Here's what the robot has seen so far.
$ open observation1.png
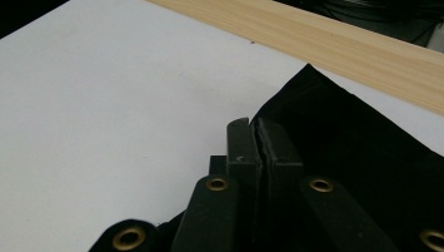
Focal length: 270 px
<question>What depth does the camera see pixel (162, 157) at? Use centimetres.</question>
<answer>16.7 cm</answer>
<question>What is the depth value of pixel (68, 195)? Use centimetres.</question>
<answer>15.8 cm</answer>
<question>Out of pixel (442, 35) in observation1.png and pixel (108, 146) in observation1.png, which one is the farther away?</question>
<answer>pixel (442, 35) in observation1.png</answer>
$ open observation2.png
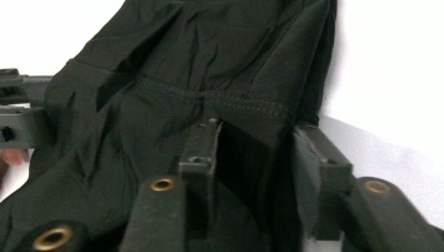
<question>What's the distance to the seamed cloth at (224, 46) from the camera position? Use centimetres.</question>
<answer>11.7 cm</answer>
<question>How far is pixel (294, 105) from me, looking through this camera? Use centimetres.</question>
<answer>8.8 cm</answer>
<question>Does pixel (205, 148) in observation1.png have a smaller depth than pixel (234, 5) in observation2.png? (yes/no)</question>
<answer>no</answer>
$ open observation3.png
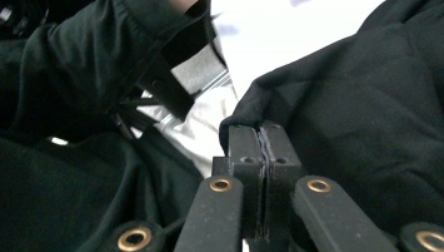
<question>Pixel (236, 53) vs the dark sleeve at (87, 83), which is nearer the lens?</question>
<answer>pixel (236, 53)</answer>
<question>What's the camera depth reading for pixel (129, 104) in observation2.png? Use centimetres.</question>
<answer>14.8 cm</answer>
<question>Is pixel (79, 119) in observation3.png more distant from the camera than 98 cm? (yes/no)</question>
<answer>no</answer>
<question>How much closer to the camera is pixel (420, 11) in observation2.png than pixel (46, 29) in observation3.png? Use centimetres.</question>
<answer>24.5 cm</answer>
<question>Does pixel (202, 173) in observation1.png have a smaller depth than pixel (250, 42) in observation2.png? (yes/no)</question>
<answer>no</answer>
